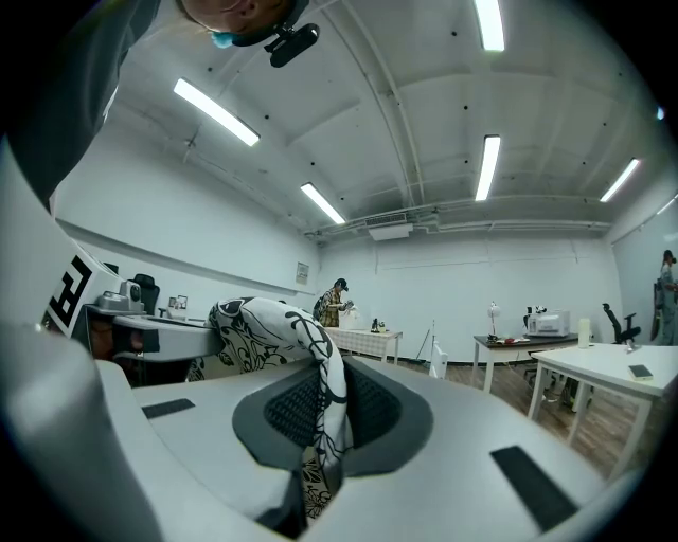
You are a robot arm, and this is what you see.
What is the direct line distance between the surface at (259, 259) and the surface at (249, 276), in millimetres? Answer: 418 mm
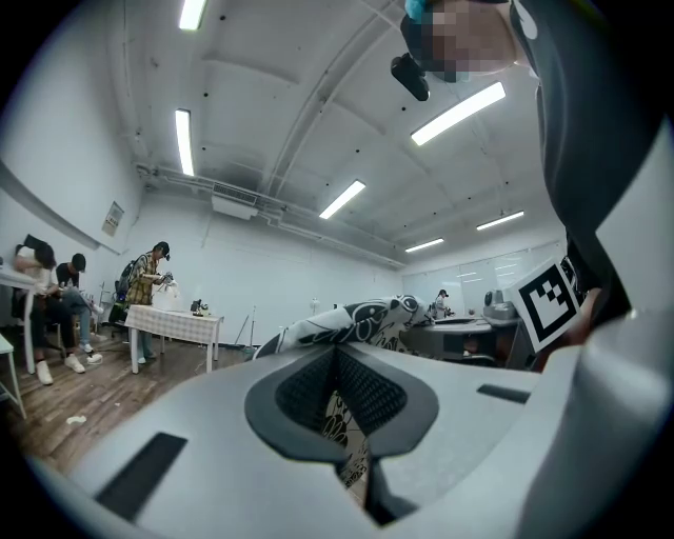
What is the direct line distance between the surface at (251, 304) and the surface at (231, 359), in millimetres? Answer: 1270 mm
